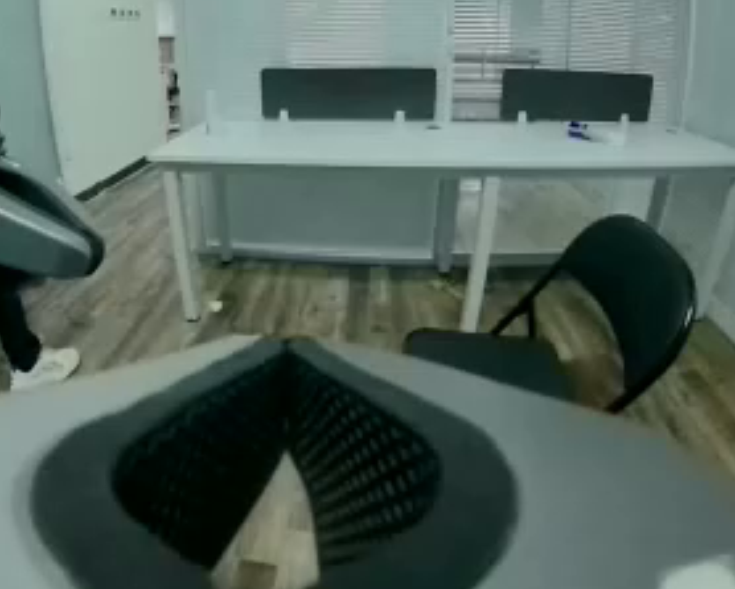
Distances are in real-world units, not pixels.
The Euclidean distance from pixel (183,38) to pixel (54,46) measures 95 cm.
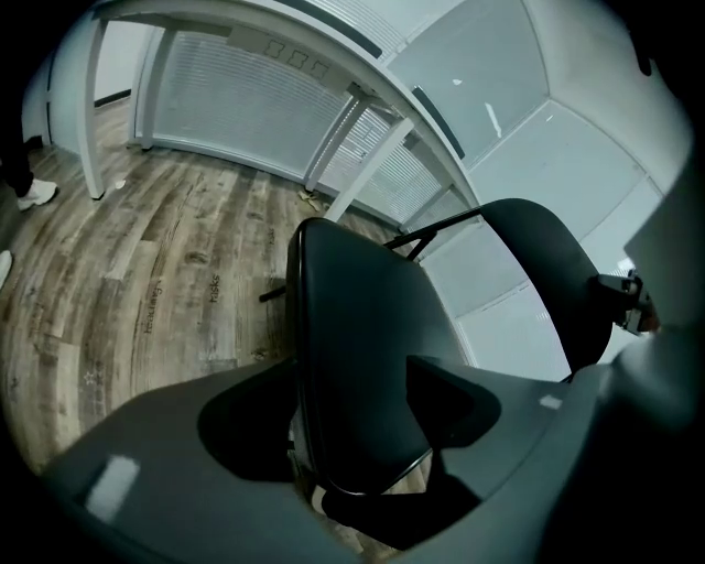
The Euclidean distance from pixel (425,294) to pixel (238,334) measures 54 cm.
